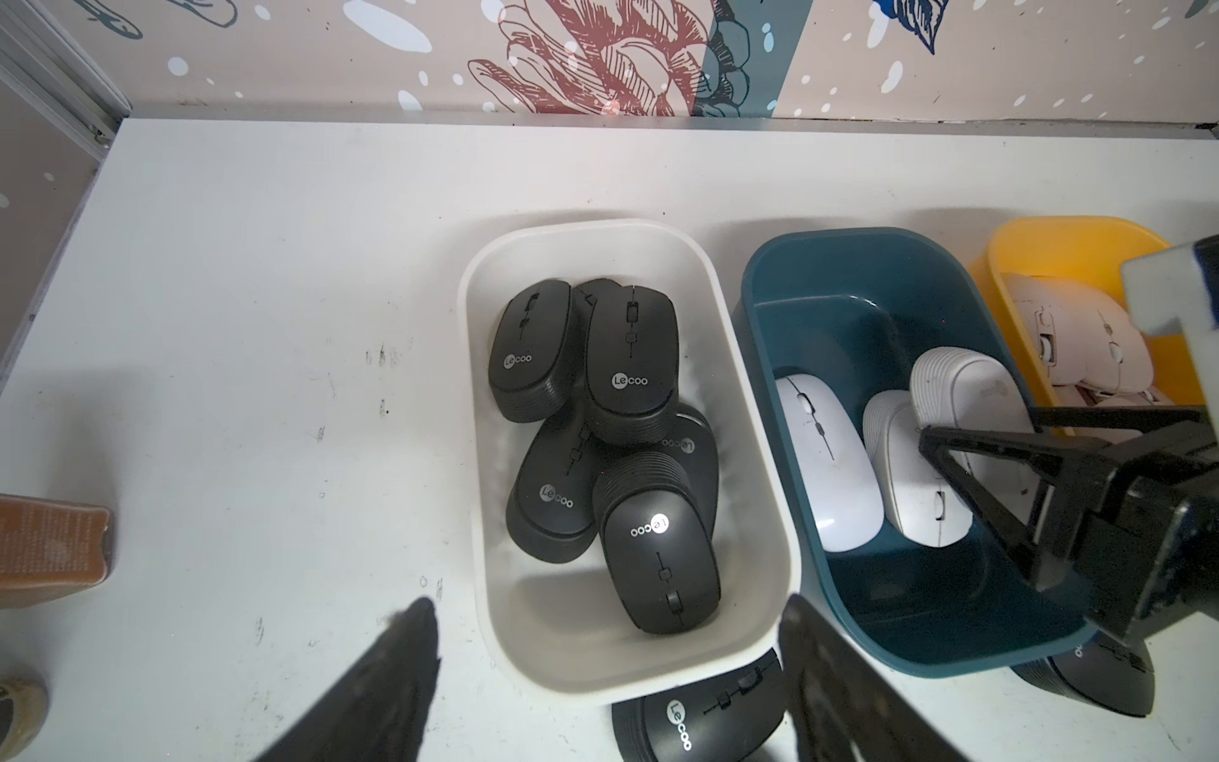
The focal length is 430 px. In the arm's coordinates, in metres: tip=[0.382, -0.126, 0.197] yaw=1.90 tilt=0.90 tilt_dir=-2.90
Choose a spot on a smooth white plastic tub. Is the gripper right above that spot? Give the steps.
Smooth white plastic tub: at (560, 636)
Spot straight below the gripper: (576, 592)
Offset right in the picture ≈ -0.009 m
Offset up in the picture ≈ -0.022 m
Picture right, in the arm's axes = (cos(yaw), sin(yaw)) = (cos(1.90), sin(1.90)) = (-0.323, 0.946)
Picture up, in the arm's axes = (-sin(yaw), cos(yaw)) = (-0.946, -0.323)
Move = offset right × picture right + offset up × picture up = -0.009 × (-0.323, 0.946) + (-0.022) × (-0.946, -0.323) = (0.024, -0.001) m
Goal = tip + move = (0.382, -0.126) + (0.024, -0.001) = (0.406, -0.127) m
Distance to move = √(0.024² + (-0.001)²) = 0.024 m
Lined up (within 0.02 m)? 0.024 ≥ 0.02, so no
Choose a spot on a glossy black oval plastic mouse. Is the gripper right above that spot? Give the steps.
Glossy black oval plastic mouse: at (539, 334)
Spot straight below the gripper: (576, 592)
Offset right in the picture ≈ -0.028 m
Offset up in the picture ≈ 0.141 m
Picture right, in the arm's axes = (cos(yaw), sin(yaw)) = (cos(1.90), sin(1.90)) = (-0.323, 0.946)
Picture up, in the arm's axes = (-sin(yaw), cos(yaw)) = (-0.946, -0.323)
Move = offset right × picture right + offset up × picture up = -0.028 × (-0.323, 0.946) + 0.141 × (-0.946, -0.323) = (-0.124, -0.072) m
Goal = tip + move = (0.382, -0.126) + (-0.124, -0.072) = (0.258, -0.198) m
Distance to move = √((-0.124)² + (-0.072)²) = 0.143 m
Lined up (within 0.02 m)? 0.143 ≥ 0.02, so no
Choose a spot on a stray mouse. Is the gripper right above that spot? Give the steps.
Stray mouse: at (832, 456)
Spot straight below the gripper: (576, 592)
Offset right in the picture ≈ 0.162 m
Offset up in the picture ≈ 0.073 m
Picture right, in the arm's axes = (cos(yaw), sin(yaw)) = (cos(1.90), sin(1.90)) = (-0.323, 0.946)
Picture up, in the arm's axes = (-sin(yaw), cos(yaw)) = (-0.946, -0.323)
Move = offset right × picture right + offset up × picture up = 0.162 × (-0.323, 0.946) + 0.073 × (-0.946, -0.323) = (-0.121, 0.130) m
Goal = tip + move = (0.382, -0.126) + (-0.121, 0.130) = (0.261, 0.004) m
Distance to move = √((-0.121)² + 0.130²) = 0.178 m
Lined up (within 0.02 m)? 0.178 ≥ 0.02, so no
